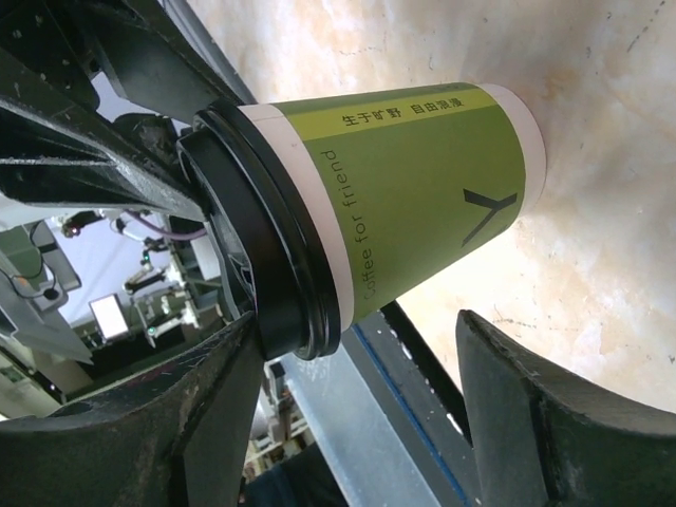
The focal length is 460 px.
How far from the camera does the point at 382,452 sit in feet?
1.62

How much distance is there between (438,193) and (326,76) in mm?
202

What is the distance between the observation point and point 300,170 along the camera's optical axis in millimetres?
127

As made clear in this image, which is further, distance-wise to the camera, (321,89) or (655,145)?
(321,89)

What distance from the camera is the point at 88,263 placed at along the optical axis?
3.95 meters

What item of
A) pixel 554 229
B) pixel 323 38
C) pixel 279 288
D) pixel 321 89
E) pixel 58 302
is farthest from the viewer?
pixel 58 302

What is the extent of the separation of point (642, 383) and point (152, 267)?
3271 mm

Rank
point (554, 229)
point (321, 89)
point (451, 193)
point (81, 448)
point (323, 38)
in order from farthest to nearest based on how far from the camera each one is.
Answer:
point (321, 89), point (323, 38), point (554, 229), point (451, 193), point (81, 448)

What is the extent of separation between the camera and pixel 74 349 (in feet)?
3.33

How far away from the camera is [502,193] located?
15.9cm

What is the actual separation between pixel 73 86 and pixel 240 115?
107 millimetres

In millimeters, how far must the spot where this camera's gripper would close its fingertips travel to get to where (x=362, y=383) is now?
340

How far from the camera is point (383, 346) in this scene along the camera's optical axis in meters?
0.39

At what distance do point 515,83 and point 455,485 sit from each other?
311 millimetres

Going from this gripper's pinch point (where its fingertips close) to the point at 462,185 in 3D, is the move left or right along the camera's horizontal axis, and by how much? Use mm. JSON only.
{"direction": "right", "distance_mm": 33}

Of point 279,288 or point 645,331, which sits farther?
point 645,331

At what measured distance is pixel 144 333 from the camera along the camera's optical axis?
3988mm

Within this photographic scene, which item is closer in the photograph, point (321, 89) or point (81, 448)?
point (81, 448)

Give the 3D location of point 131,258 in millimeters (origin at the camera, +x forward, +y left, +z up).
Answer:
(3944, 1711, -40)

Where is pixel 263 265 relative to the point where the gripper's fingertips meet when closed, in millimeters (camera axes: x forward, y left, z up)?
(-27, 28, 18)

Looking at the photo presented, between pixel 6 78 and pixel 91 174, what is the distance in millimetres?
44

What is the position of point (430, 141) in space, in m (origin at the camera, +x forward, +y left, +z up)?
(0.146, -0.030, 0.036)

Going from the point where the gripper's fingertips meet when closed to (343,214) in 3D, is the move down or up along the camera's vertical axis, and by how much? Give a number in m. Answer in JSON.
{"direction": "up", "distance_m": 0.032}

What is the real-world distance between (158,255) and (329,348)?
3332 millimetres

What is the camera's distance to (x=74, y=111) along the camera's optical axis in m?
0.15

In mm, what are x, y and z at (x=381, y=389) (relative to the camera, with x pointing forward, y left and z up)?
(425, -42, -127)

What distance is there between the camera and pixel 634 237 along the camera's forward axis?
0.15m
